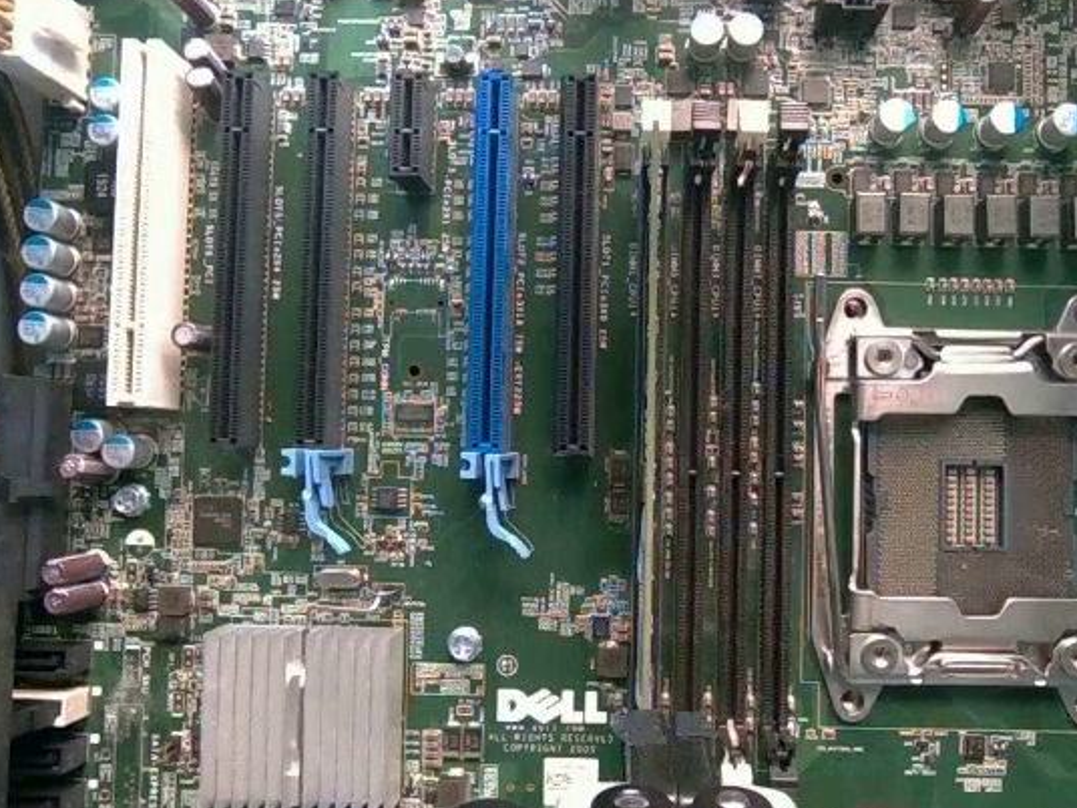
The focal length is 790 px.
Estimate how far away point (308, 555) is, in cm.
19.3
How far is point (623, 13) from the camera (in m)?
0.197
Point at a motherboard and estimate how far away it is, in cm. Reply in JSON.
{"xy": [575, 356], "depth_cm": 18.9}
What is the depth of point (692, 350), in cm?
19.2
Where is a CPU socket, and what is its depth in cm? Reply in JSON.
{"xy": [973, 563], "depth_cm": 18.8}
